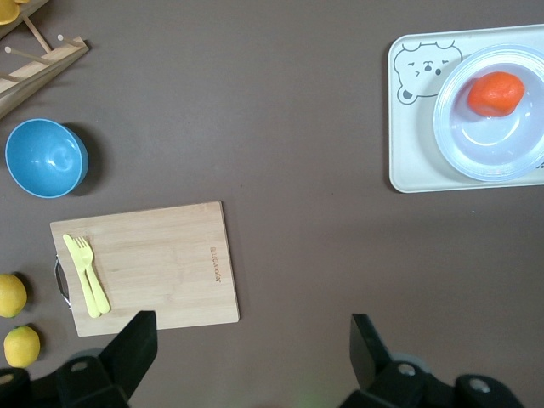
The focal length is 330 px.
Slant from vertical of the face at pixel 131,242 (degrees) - 90°
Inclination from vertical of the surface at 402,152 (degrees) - 89°
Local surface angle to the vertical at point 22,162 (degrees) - 35°
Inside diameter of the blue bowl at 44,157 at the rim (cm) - 13 cm
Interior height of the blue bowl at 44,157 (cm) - 4 cm
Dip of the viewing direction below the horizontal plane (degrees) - 81°
